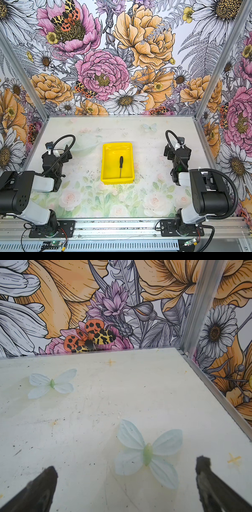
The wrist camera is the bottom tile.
Sideways, where's the printed butterfly near x=147, y=453 compared to the fingertips?
Right: 32 mm.
What's the remaining forward stroke to the printed butterfly near x=147, y=453?
84 mm.
